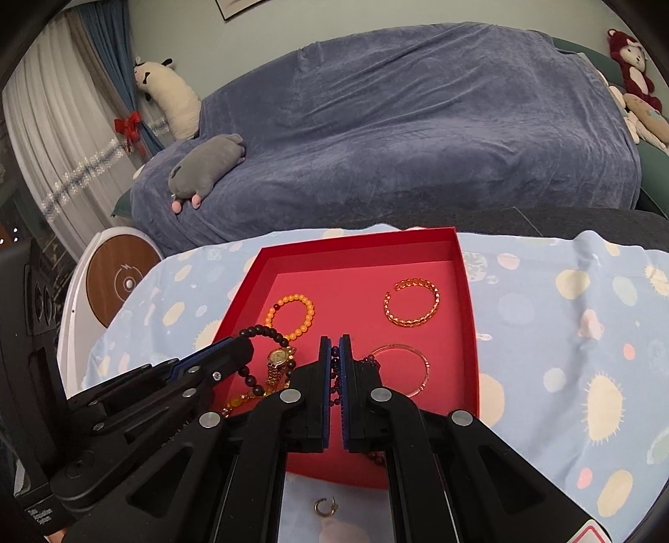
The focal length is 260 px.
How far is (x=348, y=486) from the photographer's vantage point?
0.15 metres

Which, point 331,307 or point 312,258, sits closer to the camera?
point 331,307

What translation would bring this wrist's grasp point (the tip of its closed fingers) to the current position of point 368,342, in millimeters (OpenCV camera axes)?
(31, 23, 117)

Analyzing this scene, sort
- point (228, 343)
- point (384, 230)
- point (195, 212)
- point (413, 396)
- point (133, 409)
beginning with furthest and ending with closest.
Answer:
1. point (195, 212)
2. point (384, 230)
3. point (413, 396)
4. point (228, 343)
5. point (133, 409)

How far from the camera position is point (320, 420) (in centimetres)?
7.2

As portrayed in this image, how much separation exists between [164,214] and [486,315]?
4.029ft

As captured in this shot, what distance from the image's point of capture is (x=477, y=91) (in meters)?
0.71

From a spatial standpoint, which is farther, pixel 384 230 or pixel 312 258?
pixel 384 230

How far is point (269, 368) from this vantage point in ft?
0.80

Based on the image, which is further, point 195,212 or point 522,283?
point 195,212

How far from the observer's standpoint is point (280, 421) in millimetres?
66

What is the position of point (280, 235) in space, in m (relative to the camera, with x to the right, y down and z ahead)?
(-0.097, -0.080, 0.444)

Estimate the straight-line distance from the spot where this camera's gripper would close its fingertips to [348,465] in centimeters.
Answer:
11.7

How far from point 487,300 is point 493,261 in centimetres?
6.0

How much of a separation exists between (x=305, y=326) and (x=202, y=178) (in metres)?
0.98

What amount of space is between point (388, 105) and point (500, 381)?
1.06 m

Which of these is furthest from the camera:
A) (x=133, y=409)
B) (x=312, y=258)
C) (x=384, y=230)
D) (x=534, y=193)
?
(x=534, y=193)

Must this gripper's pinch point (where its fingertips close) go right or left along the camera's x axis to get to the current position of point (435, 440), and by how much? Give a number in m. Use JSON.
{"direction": "right", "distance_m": 0.030}

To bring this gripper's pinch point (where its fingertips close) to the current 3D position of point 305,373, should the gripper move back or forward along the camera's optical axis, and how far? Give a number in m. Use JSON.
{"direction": "back", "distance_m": 0.033}

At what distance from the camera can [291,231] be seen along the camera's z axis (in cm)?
44.2

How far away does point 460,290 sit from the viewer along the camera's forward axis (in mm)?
231

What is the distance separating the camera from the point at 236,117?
1.15 metres

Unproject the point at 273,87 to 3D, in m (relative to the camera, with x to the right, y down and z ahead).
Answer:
(-0.326, -1.009, 1.044)

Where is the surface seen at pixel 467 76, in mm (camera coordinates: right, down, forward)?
(544, -847, 715)

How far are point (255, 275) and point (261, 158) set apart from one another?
0.97 m

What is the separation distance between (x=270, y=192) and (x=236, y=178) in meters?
0.25

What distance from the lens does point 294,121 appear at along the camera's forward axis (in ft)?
3.44
